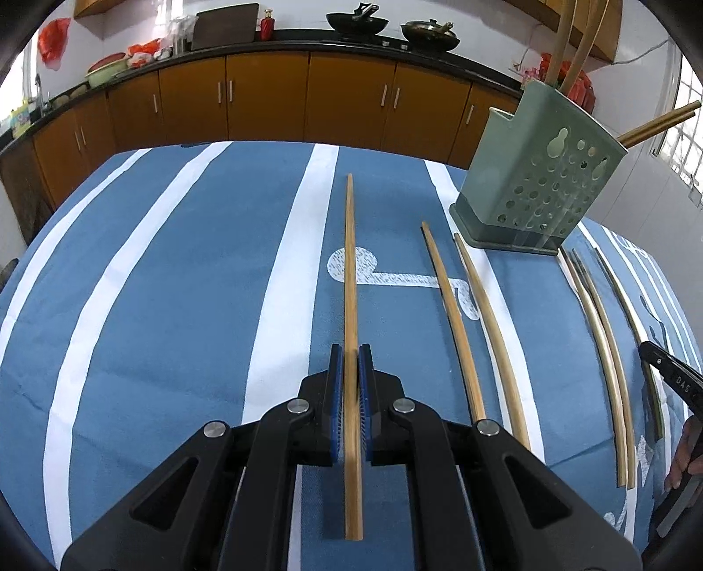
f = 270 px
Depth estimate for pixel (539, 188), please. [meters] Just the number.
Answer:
0.159
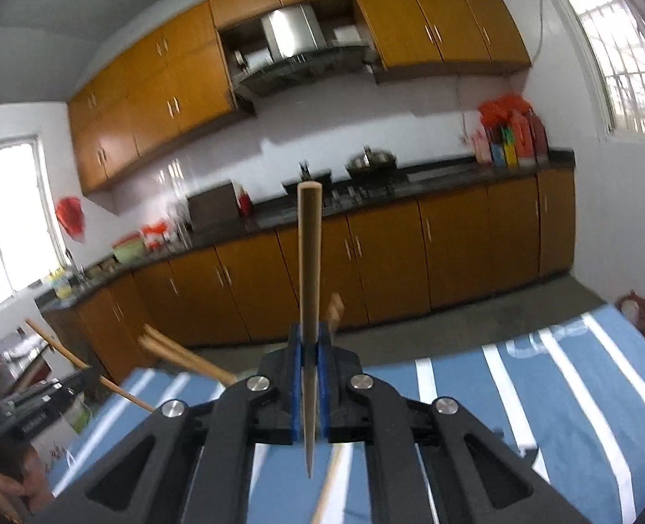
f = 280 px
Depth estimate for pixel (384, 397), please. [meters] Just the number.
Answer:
0.068
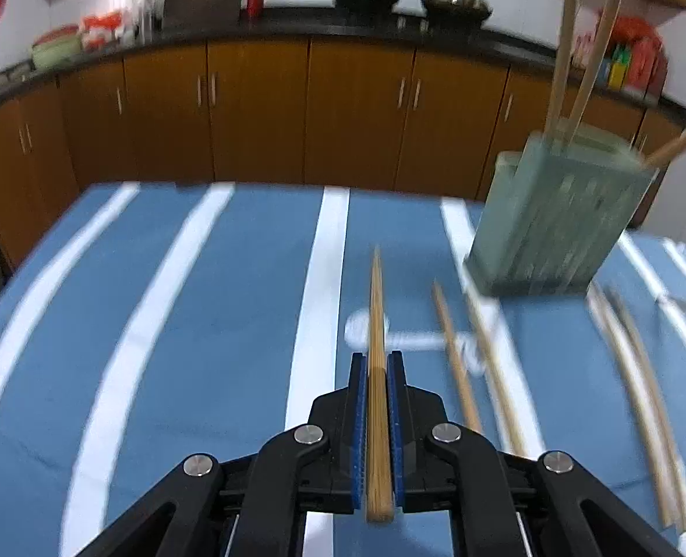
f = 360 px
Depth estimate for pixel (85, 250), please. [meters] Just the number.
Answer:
0.296
